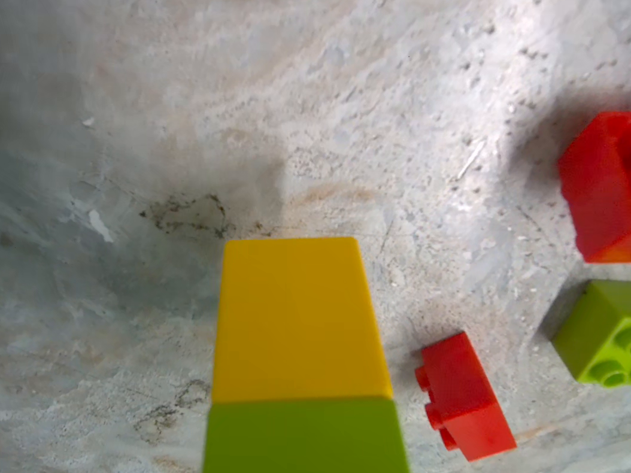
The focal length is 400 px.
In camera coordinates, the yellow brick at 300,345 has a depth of 7.4 cm.
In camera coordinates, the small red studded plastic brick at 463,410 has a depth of 14.0 cm.
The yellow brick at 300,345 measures 3.0 cm across.
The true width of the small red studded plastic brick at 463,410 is 2.4 cm.
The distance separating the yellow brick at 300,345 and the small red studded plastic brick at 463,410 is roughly 9.4 cm.
